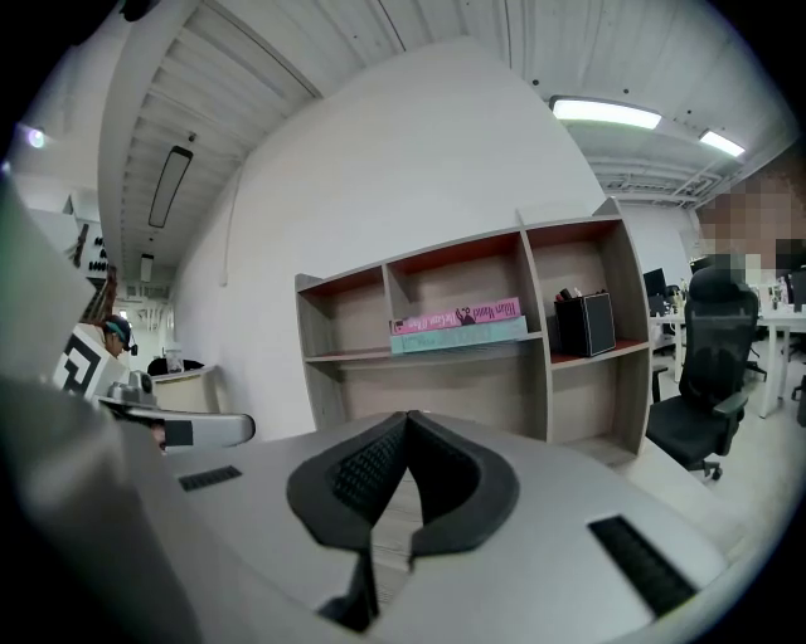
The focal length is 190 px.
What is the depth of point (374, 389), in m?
0.584
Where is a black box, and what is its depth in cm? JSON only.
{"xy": [574, 321], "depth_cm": 30.7}
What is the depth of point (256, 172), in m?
1.052
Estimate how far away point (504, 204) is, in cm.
47.3
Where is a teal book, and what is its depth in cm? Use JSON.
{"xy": [508, 330], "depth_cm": 29.0}
